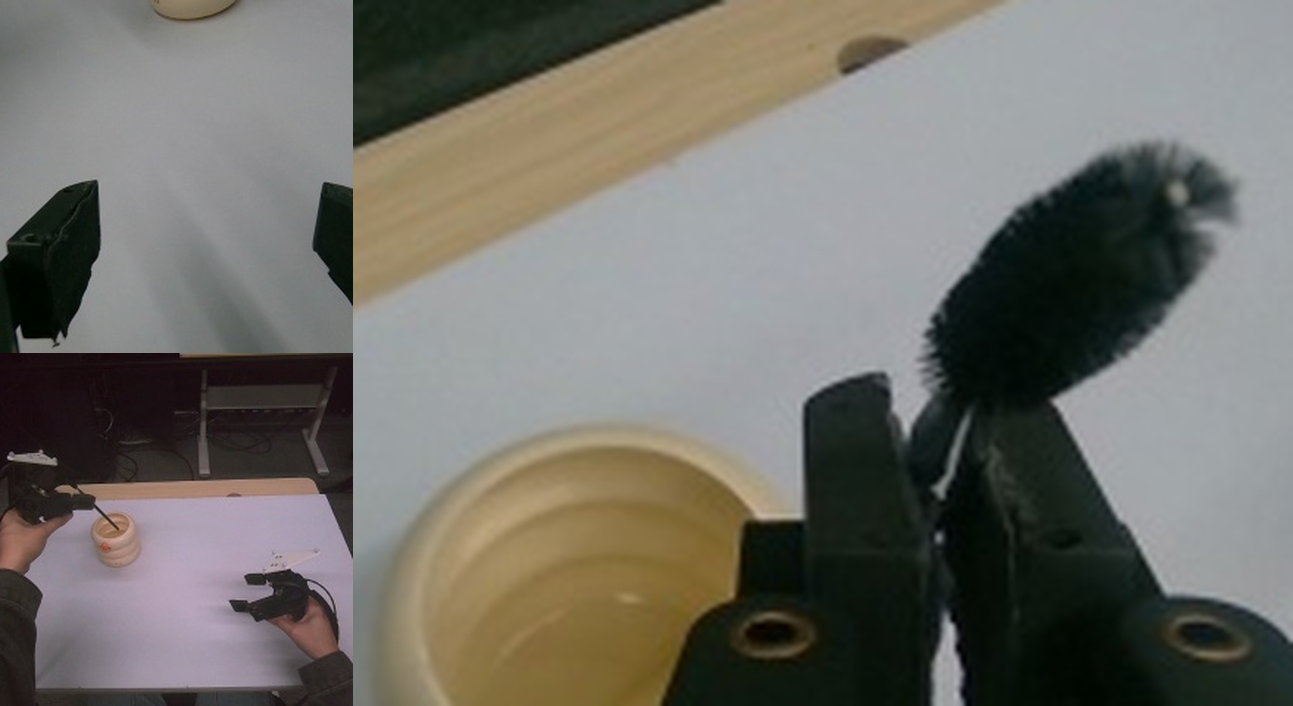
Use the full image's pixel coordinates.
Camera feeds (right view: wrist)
[INFO] nearest to cam (the cup at (x=561, y=595)|the point at (x=531, y=154)): the cup at (x=561, y=595)
[INFO] the point at (x=1256, y=453)/the point at (x=737, y=6) closer to camera: the point at (x=1256, y=453)
[INFO] the point at (x=517, y=502) camera range: 26.1 centimeters
[INFO] relative depth the point at (x=791, y=349) wrt the point at (x=365, y=517): 6.4 centimeters
[INFO] camera depth of the point at (x=659, y=17): 157.1 centimeters
[INFO] dist the cup at (x=561, y=595) to the point at (x=737, y=6): 35.8 centimeters
[INFO] the point at (x=791, y=349) to the point at (x=365, y=517) straight line: 15.9 centimeters
